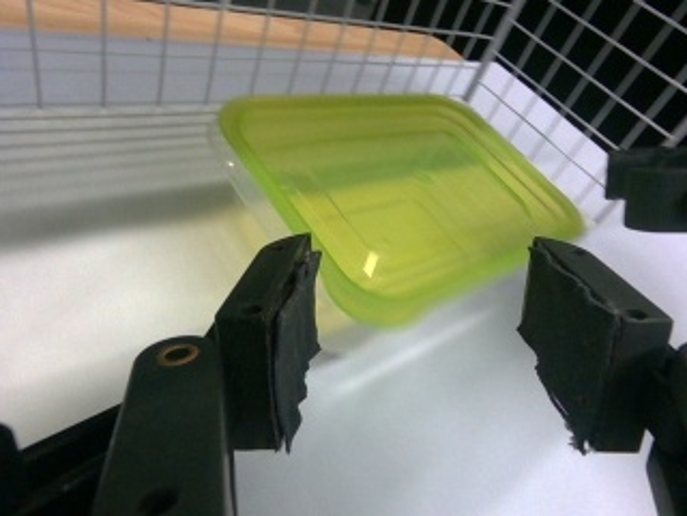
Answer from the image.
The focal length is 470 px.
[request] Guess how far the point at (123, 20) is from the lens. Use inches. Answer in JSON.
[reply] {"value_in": 12.1}
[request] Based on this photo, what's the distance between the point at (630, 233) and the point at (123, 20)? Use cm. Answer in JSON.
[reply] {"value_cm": 40.6}
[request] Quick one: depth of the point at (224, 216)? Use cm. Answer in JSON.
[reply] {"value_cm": 21.0}
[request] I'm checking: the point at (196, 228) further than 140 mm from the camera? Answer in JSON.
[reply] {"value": true}
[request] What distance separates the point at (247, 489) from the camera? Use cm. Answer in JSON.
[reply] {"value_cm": 15.3}
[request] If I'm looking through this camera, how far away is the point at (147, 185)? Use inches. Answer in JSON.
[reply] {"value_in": 8.2}
